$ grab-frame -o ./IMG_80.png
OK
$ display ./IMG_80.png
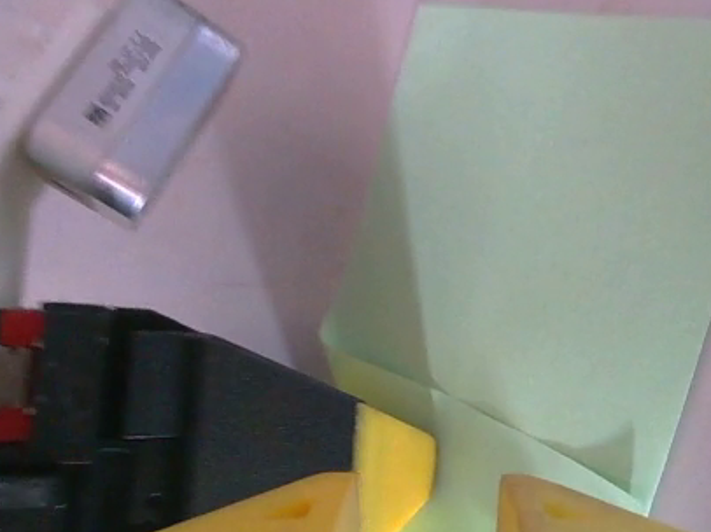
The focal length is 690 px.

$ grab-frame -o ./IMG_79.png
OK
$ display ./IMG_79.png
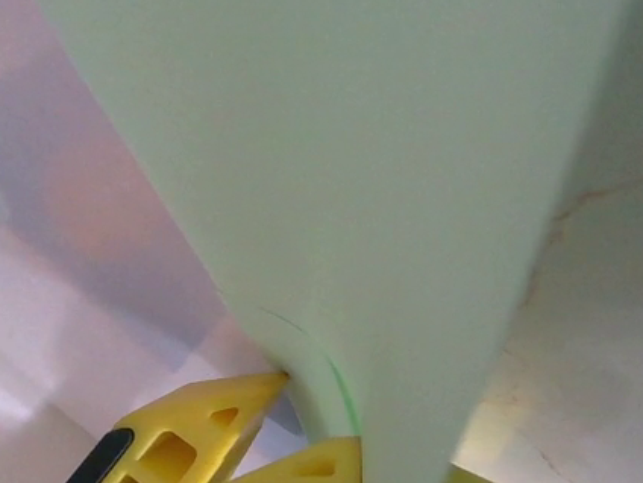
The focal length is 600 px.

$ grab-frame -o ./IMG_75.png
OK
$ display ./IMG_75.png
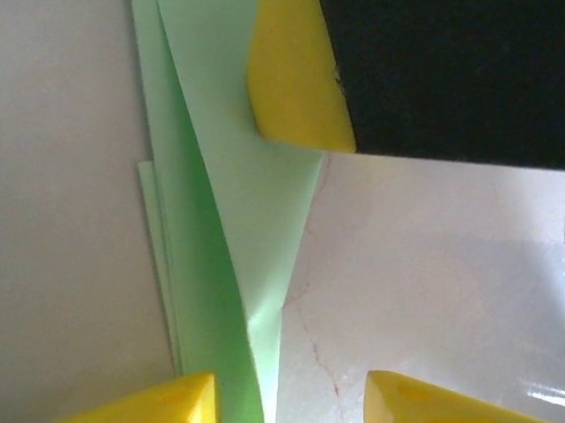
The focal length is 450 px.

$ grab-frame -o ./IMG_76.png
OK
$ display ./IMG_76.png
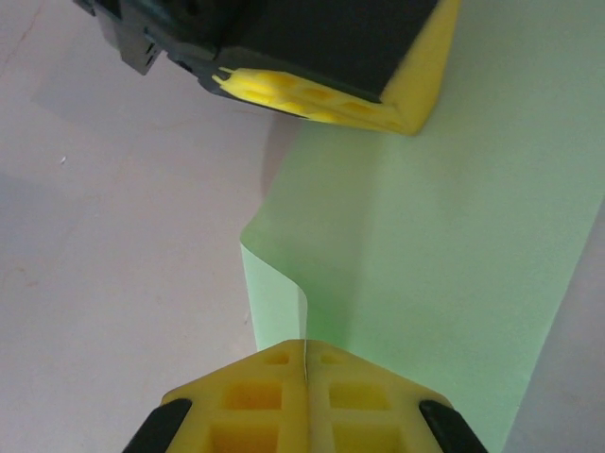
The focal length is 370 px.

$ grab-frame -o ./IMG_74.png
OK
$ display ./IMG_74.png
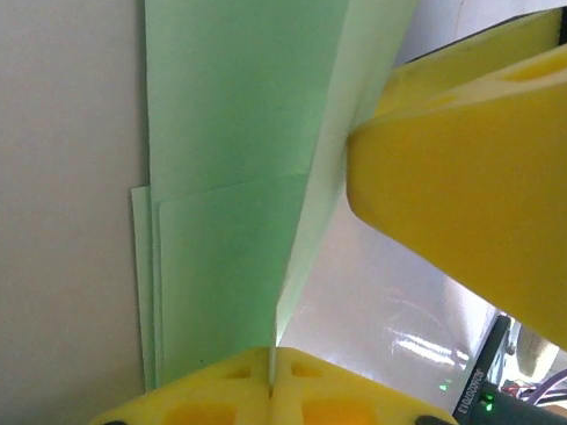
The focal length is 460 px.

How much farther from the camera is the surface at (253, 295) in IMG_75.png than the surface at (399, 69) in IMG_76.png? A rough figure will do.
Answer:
3 centimeters.
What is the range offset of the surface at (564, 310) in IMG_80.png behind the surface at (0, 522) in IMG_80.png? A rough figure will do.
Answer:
6 centimeters.
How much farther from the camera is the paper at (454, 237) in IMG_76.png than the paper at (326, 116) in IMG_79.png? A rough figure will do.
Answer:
3 centimeters.
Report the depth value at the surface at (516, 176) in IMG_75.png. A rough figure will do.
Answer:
21 centimeters.
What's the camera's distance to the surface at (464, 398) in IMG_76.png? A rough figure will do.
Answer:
10 centimeters.
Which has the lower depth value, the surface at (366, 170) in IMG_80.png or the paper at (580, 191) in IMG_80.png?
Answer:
The paper at (580, 191) in IMG_80.png.
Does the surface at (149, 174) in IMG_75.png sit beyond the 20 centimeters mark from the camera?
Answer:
No.
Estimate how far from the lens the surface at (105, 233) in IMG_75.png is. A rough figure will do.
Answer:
9 centimeters.
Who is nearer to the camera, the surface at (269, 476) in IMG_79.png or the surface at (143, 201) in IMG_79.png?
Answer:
The surface at (269, 476) in IMG_79.png.
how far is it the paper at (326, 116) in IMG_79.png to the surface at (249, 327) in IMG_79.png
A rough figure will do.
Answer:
8 centimeters.
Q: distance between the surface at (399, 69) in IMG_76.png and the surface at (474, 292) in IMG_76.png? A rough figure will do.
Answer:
6 centimeters.
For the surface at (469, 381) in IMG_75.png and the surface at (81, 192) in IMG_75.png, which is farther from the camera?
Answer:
The surface at (469, 381) in IMG_75.png.
